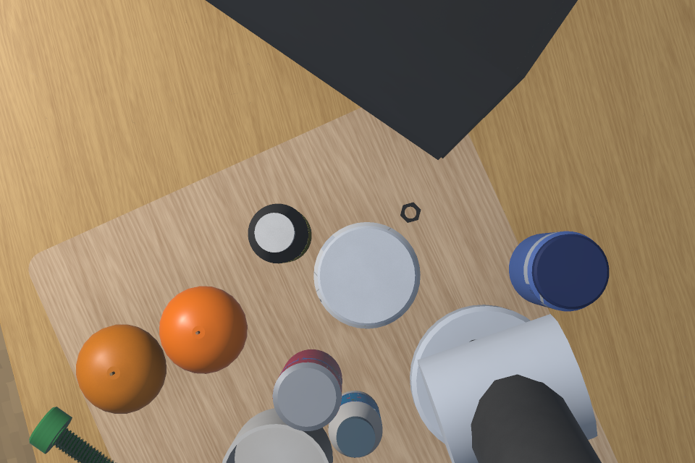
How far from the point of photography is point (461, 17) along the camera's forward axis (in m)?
0.575

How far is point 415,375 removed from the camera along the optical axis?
1031 millimetres

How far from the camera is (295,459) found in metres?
1.060

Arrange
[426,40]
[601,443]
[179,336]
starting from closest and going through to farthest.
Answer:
[426,40] < [179,336] < [601,443]

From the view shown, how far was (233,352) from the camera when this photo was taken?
3.328 feet

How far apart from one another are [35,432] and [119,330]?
0.115 metres

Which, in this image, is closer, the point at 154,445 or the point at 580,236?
the point at 580,236

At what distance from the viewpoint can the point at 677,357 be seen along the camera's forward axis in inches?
42.00

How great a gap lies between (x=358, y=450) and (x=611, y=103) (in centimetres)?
38.4

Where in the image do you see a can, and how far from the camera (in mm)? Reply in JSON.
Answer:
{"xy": [308, 391], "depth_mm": 932}

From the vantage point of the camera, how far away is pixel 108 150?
1.070 metres

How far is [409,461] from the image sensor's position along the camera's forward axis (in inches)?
41.90

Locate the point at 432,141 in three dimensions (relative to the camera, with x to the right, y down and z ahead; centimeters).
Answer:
(6.8, -7.2, 97.4)

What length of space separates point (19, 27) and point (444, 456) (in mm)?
531

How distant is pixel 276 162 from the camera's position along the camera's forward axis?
42.08 inches

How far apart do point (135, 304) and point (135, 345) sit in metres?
0.068

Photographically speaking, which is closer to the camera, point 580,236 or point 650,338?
point 580,236

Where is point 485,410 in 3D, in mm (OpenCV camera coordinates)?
(96, 125, 849)
